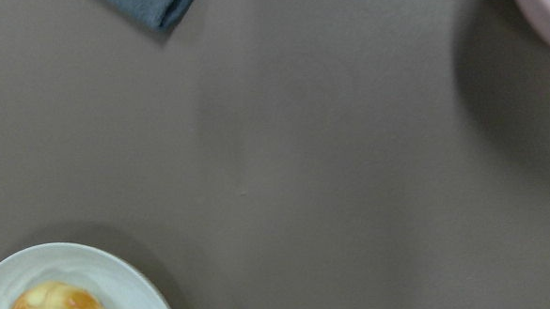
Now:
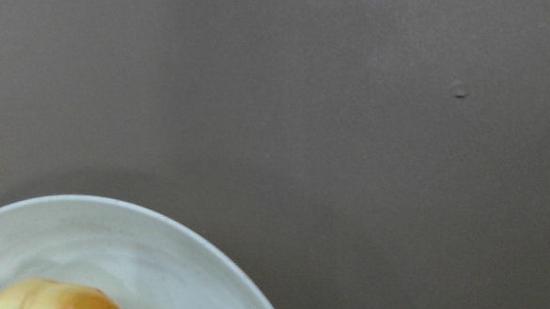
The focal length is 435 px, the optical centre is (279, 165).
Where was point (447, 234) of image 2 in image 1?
[229, 270]
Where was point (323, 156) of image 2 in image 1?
[175, 227]
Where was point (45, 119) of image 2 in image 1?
[38, 196]
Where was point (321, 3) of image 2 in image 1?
[177, 148]
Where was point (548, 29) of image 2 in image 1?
[281, 172]
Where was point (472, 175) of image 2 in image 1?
[242, 242]
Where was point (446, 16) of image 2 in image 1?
[235, 161]
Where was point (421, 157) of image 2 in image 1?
[220, 231]
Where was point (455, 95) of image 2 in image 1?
[237, 201]
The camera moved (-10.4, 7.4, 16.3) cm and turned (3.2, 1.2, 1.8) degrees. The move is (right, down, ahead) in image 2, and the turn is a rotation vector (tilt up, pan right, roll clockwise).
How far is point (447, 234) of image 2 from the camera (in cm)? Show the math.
Match in image 1: (229, 270)
Lens distortion: small
Without the rotation = (229, 270) rotated by (-3.2, -1.2, -1.8) degrees = (223, 298)
Disparity in x = 223 − 447 = -224 px
Pixels from centre = 223 − 279 = -56 px
Depth = (focal length × move right − pixels from centre × move ahead) ÷ disparity = (435 × (-10.4) − (-56) × 16.3) ÷ (-224) = (-4524 − (-912.8)) ÷ (-224) = -3611.2 ÷ (-224) = 16.1 cm
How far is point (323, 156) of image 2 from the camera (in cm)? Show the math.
Match in image 1: (175, 227)
Lens distortion: small
Without the rotation = (175, 227) rotated by (-3.2, -1.2, -1.8) degrees = (167, 256)
Disparity in x = 167 − 323 = -156 px
Pixels from centre = 167 − 279 = -112 px
Depth = (focal length × move right − pixels from centre × move ahead) ÷ disparity = (435 × (-10.4) − (-112) × 16.3) ÷ (-156) = (-4524 − (-1825.6)) ÷ (-156) = -2698.4 ÷ (-156) = 17.3 cm
